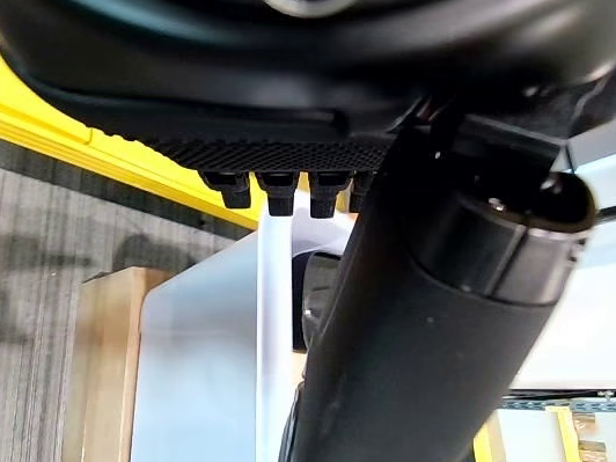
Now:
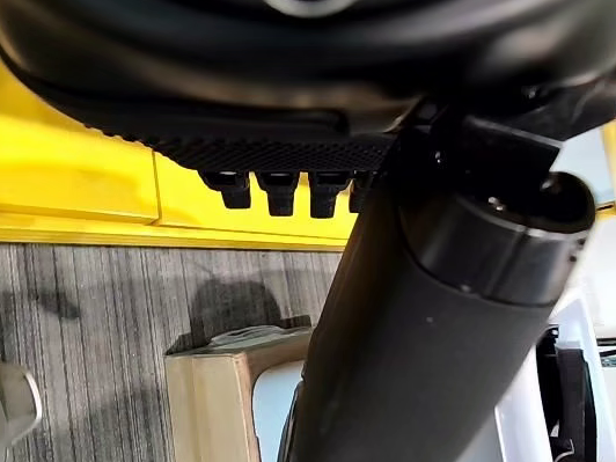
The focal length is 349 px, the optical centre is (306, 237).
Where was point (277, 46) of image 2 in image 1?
on the gripper
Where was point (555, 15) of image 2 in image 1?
on the gripper
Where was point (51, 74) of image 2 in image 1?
on the gripper
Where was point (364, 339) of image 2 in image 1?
on the gripper
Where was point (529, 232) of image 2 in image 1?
on the gripper
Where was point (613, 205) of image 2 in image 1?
hidden
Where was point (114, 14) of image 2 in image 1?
on the gripper
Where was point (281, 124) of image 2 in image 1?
on the gripper
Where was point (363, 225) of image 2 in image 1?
on the gripper
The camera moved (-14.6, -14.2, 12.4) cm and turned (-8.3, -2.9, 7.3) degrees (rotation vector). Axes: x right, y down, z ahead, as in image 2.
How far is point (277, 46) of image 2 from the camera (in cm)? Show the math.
Same point in image 1: it moves with the camera, so can't triangulate
Depth by eye ≈ 4.8 cm
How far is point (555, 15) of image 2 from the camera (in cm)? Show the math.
Same point in image 1: it moves with the camera, so can't triangulate
Depth by eye ≈ 4.4 cm
